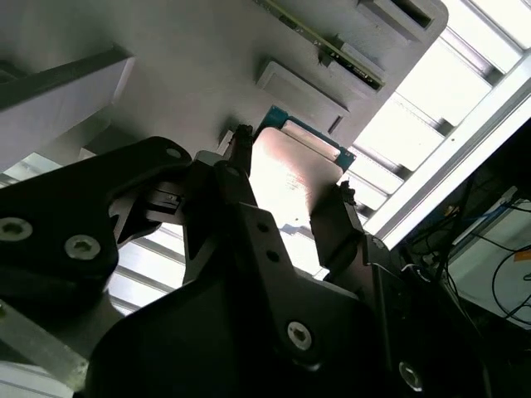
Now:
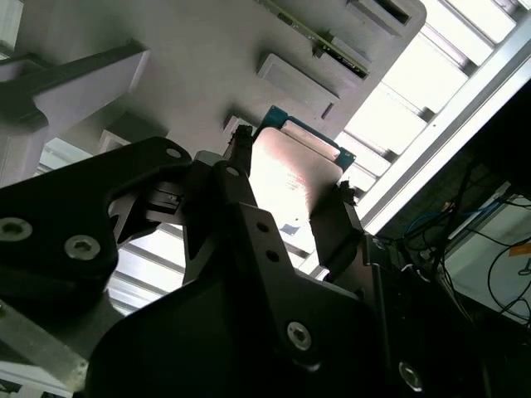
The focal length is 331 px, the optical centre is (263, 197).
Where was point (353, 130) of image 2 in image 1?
[363, 144]
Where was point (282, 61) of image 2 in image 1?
[284, 70]
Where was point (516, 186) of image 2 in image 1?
[522, 191]
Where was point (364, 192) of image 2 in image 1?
[374, 211]
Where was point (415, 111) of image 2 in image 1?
[431, 123]
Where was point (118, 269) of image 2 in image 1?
hidden
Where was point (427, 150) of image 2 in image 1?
[444, 166]
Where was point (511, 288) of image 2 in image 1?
[516, 294]
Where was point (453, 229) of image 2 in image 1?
[457, 234]
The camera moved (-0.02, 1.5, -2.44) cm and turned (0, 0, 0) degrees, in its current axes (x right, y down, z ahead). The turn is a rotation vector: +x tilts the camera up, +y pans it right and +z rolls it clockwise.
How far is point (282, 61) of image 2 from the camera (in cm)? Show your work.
Match in image 1: (284, 70)
Lens distortion: small
Without the rotation = (284, 70) rotated by (0, 0, 0) degrees = (284, 70)
Shift in y = 70 - 61 = 9 px, too small to triangulate
Depth ≈ 20.8 cm
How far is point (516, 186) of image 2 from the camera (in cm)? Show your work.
Match in image 1: (522, 191)
Lens distortion: small
Without the rotation = (522, 191) rotated by (0, 0, 0) degrees = (522, 191)
Shift in x = 522 - 516 = 6 px, too small to triangulate
Depth ≈ 91.6 cm
